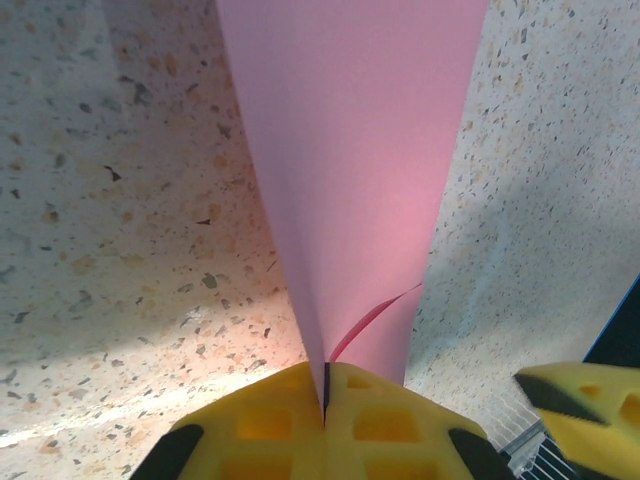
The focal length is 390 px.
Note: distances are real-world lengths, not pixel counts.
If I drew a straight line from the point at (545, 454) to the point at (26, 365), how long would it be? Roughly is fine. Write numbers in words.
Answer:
Seventy-one centimetres
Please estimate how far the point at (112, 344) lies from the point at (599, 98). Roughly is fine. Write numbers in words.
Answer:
Twenty-two centimetres
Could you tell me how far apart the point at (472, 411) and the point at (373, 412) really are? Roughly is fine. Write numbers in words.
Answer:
Twenty-eight centimetres
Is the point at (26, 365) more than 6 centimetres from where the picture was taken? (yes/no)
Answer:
Yes
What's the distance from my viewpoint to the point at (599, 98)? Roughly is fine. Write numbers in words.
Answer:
Eighteen centimetres
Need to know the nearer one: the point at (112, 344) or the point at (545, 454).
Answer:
The point at (112, 344)
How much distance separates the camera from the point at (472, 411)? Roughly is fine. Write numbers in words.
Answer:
Thirty centimetres
